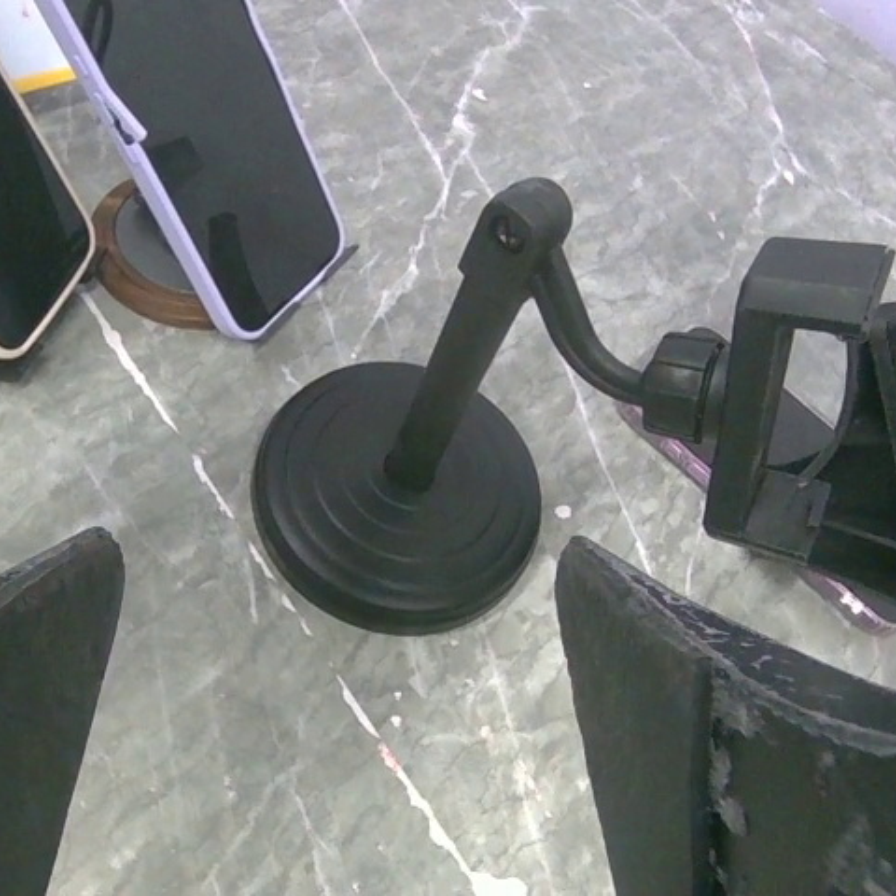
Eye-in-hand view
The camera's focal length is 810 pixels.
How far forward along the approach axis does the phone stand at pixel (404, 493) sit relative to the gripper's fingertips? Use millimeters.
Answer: Approximately 98 mm.
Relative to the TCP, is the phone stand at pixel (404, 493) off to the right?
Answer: Yes
